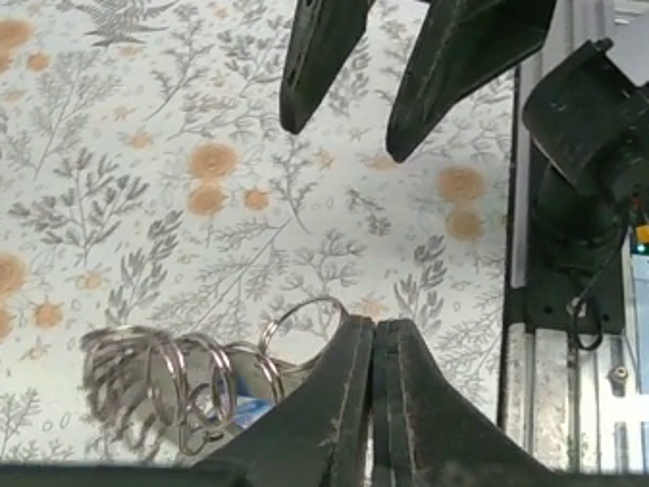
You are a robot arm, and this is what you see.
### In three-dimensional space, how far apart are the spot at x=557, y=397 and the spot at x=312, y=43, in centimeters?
Best guess: 37.7 cm.

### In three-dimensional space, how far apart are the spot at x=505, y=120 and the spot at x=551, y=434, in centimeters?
Best guess: 28.5 cm.

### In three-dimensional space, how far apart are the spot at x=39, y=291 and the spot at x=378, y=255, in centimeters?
Best guess: 24.7 cm.

